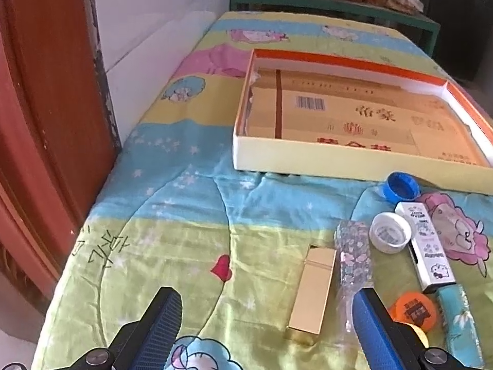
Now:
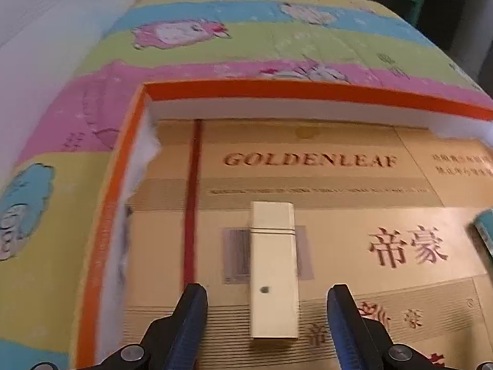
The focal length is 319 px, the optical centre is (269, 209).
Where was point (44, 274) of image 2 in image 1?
[207, 106]
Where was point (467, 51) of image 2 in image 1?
[489, 83]
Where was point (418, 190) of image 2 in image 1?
[385, 103]
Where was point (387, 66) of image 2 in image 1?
[386, 63]
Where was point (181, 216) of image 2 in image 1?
[275, 93]
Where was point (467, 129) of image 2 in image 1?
[425, 89]
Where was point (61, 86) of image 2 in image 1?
[188, 52]
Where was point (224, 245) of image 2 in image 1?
[293, 101]
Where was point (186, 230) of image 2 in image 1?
[277, 96]
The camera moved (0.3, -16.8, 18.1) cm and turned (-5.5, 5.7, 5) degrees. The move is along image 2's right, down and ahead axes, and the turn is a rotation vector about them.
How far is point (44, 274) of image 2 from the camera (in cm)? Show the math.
Same point in image 1: (207, 106)
Lens distortion: too large to triangulate
Depth ≈ 12.9 cm
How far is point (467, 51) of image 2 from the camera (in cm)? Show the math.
Same point in image 1: (489, 83)
Lens distortion: too large to triangulate
Depth ≈ 171.3 cm
